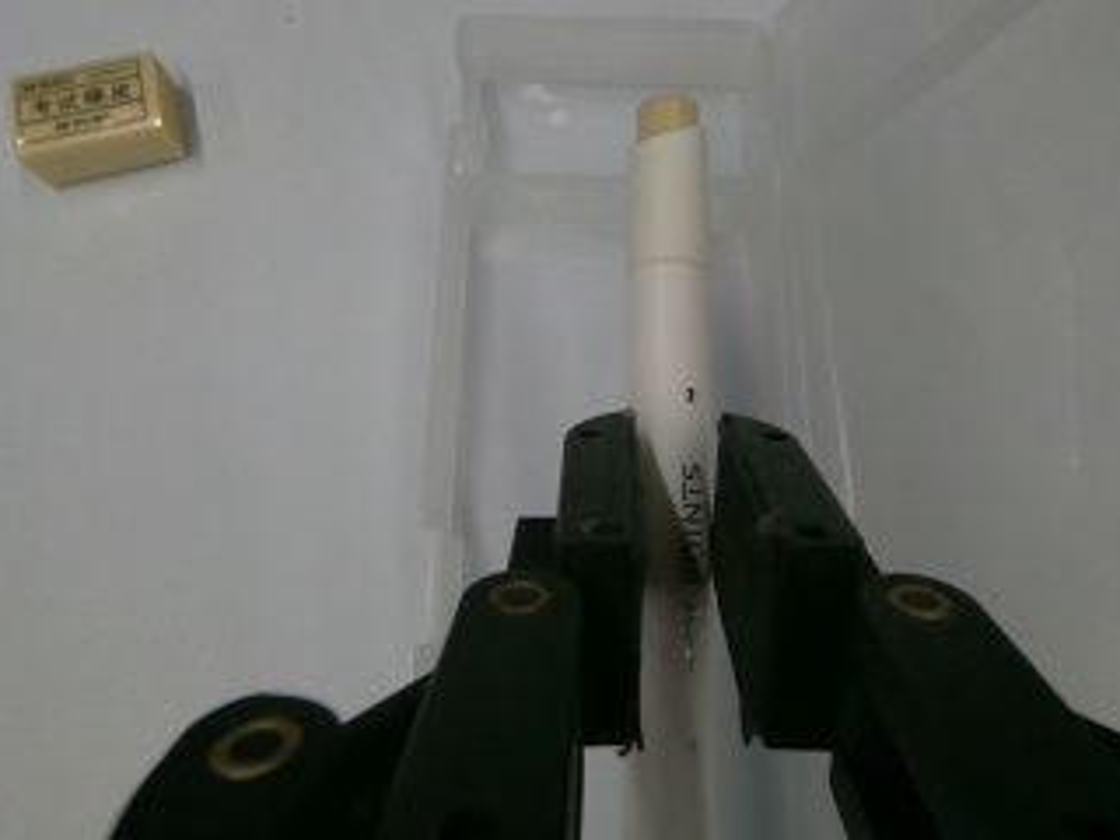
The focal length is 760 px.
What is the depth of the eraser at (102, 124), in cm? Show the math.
Actual span ~ 2.5 cm
Opposite edges: (90, 66), (113, 175)
Span in pixels = sqrt((113 - 90)**2 + (175 - 66)**2) = 111 px
Distance = focal length * actual span / span in pixels = 760 * 2.5 / 111 = 17.1 cm
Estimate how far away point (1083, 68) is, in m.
0.199
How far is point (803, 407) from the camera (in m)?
0.168
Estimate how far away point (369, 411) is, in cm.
16.6
